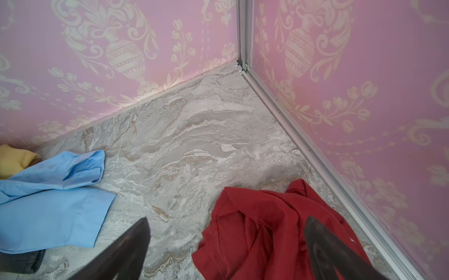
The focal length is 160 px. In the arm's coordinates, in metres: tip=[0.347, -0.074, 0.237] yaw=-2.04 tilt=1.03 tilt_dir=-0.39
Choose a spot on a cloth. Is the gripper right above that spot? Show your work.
Cloth: pixel (253, 245)
Where the gripper would land: (237, 235)
Offset right in the image ≈ 0.023 m
Offset up in the image ≈ -0.012 m
Image right, in the arm's axes = (cos(yaw), sin(yaw)) = (cos(-2.04), sin(-2.04)) = (-0.452, -0.892)
Image up, in the arm's axes = (-sin(yaw), cos(yaw)) = (0.892, -0.452)
Move = offset right × image right + offset up × image up = 0.023 × (-0.452, -0.892) + (-0.012) × (0.892, -0.452) = (-0.021, -0.015) m
New position = tip + move = (0.347, -0.074) + (-0.021, -0.015) = (0.326, -0.089) m
Distance to move = √((-0.021)² + (-0.015)²) = 0.026 m
Lined up (within 0.02 m)? 0.026 ≥ 0.02, so no
